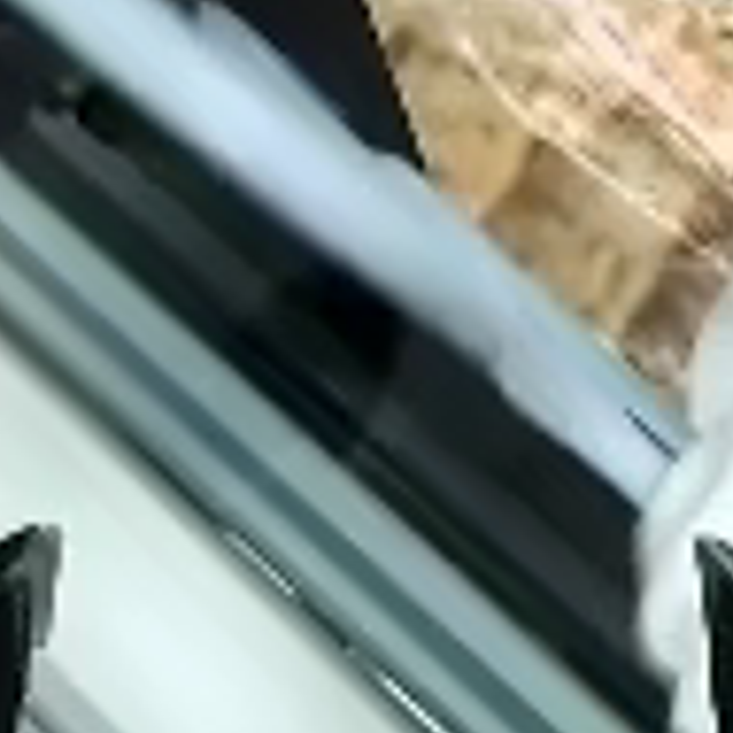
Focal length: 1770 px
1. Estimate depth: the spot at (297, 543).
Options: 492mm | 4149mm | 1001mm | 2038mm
492mm
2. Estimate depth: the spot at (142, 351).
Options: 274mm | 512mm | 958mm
512mm
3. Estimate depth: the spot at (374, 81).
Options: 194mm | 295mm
295mm
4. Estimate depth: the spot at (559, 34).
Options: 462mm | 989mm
462mm
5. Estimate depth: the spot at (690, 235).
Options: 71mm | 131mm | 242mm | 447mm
447mm
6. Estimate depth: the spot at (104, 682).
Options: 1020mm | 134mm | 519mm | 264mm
519mm
